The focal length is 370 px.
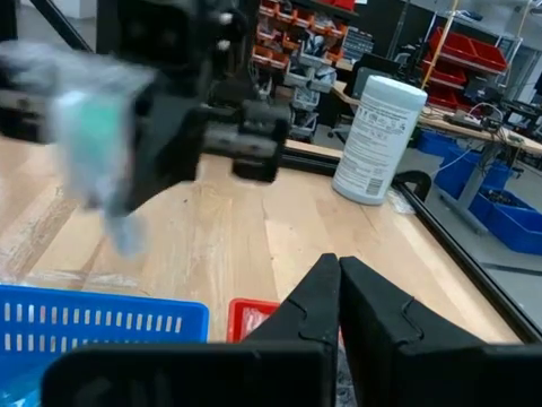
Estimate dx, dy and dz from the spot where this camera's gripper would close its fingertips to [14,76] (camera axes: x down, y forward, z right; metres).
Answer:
(-0.090, 0.107, -0.163)

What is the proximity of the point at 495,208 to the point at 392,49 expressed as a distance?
6.455ft

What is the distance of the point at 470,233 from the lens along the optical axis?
2.722 meters

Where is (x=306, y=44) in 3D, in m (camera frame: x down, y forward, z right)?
(-0.914, 2.087, 0.208)

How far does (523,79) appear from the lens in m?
4.498

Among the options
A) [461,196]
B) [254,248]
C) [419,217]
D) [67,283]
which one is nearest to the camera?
[67,283]

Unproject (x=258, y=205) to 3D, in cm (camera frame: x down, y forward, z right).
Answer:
(0.3, 56.3, -1.9)

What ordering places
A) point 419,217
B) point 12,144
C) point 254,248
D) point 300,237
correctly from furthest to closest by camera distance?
1. point 419,217
2. point 12,144
3. point 300,237
4. point 254,248

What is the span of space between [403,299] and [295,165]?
65.9 centimetres

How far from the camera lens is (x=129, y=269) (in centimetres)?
38.0

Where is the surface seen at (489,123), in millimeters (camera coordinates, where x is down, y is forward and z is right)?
(-594, 2582, 1629)

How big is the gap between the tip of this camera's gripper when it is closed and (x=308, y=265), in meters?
0.354

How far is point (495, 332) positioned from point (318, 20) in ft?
6.603

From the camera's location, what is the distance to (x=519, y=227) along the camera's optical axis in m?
2.567

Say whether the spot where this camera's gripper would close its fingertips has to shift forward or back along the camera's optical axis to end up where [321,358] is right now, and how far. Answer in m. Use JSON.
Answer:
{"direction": "back", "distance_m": 0.074}

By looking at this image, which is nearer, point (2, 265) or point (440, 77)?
point (2, 265)

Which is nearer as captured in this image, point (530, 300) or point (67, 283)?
point (67, 283)

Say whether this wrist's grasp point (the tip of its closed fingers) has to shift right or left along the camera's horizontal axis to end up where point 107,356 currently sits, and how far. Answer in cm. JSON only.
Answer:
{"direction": "left", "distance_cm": 3.5}

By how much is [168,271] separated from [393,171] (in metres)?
0.432

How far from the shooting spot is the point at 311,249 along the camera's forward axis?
19.23 inches

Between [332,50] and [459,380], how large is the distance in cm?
233.8

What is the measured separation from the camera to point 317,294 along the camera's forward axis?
0.075 meters

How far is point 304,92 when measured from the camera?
7.202 feet

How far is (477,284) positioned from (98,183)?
50.7cm

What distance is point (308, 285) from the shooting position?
0.263ft

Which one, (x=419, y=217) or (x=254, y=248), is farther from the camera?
(x=419, y=217)

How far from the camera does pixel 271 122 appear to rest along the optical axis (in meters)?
0.235
